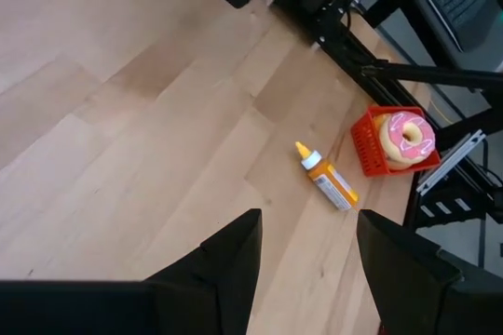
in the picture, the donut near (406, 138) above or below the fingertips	Above
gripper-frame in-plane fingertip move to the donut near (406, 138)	Right 7.1 inches, down 2.2 inches
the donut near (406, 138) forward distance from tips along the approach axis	13.9 inches
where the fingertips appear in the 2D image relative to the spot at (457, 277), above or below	Above
